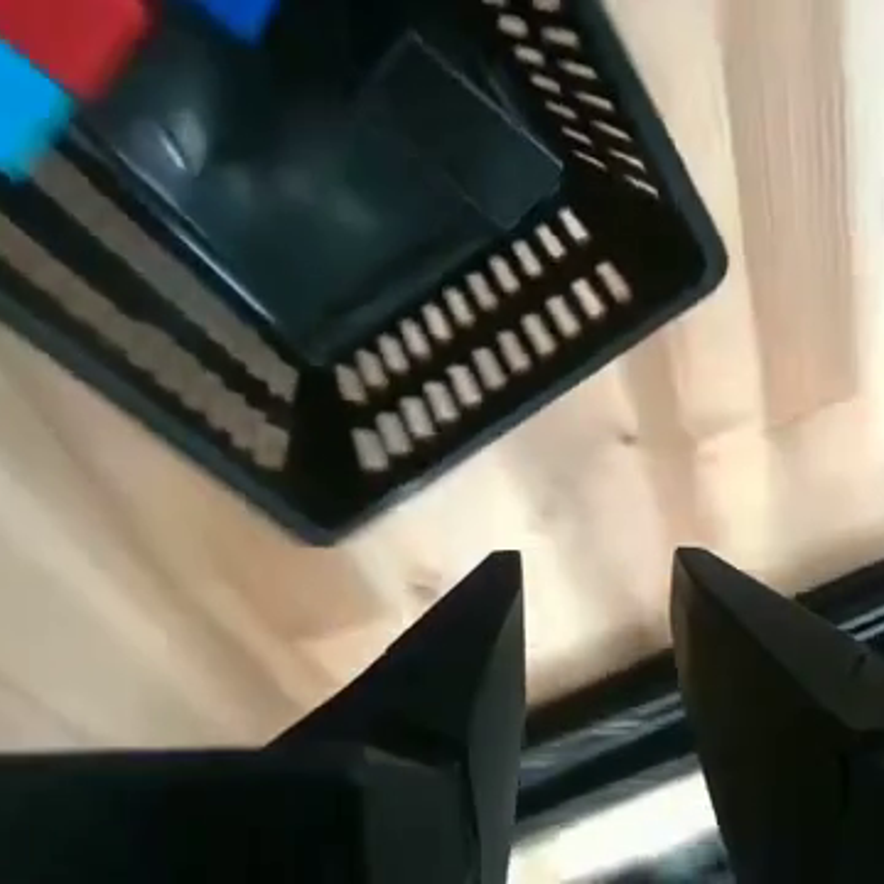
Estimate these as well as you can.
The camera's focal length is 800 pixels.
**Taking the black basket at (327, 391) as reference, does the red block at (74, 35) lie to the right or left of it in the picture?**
left

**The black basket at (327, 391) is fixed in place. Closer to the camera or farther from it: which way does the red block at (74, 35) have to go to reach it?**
farther

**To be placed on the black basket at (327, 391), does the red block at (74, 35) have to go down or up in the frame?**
down

